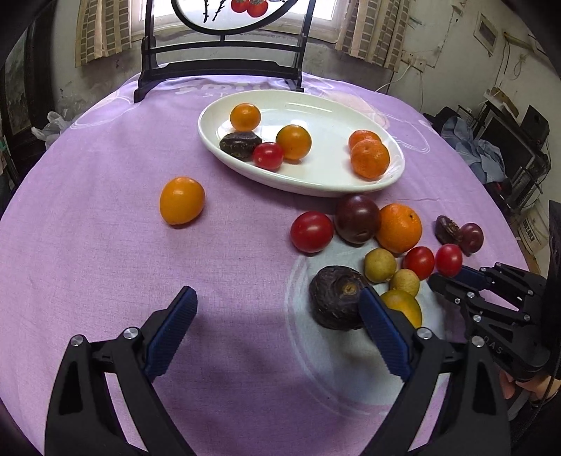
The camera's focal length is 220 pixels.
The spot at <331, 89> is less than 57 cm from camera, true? Yes
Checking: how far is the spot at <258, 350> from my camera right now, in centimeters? Roughly 11.7 cm from the viewpoint.
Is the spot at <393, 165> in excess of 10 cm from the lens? Yes
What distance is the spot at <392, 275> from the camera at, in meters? About 0.148 m.
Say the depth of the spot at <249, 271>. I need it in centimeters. Looks like 14.9 cm.
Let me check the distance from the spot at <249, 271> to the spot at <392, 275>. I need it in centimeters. Looks like 10.9 cm.
